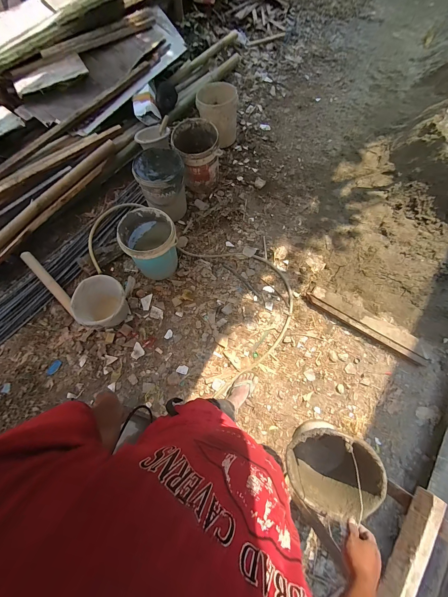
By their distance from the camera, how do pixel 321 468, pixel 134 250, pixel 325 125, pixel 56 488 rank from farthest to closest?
pixel 325 125
pixel 134 250
pixel 321 468
pixel 56 488

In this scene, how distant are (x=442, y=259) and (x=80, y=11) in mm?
3074

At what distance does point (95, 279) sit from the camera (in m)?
1.490

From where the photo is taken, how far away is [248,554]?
236 millimetres

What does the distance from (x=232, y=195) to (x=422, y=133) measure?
151.7cm

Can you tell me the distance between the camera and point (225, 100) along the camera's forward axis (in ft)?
6.315

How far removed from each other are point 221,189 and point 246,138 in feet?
2.007

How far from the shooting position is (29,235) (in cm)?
162.7

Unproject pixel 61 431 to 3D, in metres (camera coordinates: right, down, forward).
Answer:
(-0.187, 0.153, 0.283)

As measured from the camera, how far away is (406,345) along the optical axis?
142.8 cm

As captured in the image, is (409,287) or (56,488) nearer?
(56,488)

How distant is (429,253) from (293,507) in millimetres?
1849

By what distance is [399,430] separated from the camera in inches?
52.01

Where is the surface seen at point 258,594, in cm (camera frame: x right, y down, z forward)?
(2.9, 24.8, 20.6)

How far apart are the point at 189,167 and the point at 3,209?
4.055 ft

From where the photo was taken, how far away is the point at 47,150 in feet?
5.633

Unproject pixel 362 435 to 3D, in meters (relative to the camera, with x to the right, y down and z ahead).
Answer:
(0.743, 0.737, 1.324)

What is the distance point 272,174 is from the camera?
6.707 feet

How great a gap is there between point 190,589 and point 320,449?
1.005 metres

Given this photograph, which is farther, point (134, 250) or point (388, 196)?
point (388, 196)

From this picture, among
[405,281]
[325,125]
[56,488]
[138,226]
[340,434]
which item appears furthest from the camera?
[325,125]

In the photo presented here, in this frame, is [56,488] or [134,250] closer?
[56,488]

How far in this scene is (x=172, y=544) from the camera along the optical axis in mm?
199
